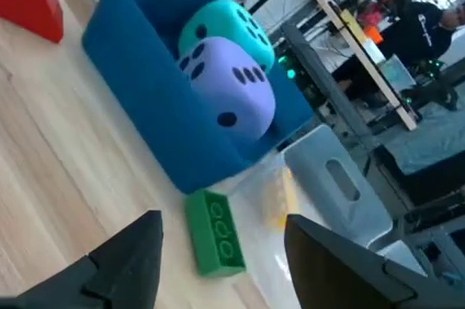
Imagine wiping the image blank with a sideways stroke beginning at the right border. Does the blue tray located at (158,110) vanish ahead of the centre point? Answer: no
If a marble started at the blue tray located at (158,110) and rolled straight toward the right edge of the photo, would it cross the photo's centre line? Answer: yes
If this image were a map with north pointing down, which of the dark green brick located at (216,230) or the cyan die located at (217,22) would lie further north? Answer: the dark green brick
